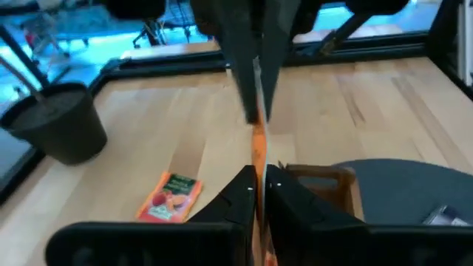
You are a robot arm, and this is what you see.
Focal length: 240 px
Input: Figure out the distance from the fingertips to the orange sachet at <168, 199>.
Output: Estimated at 0.243 meters.
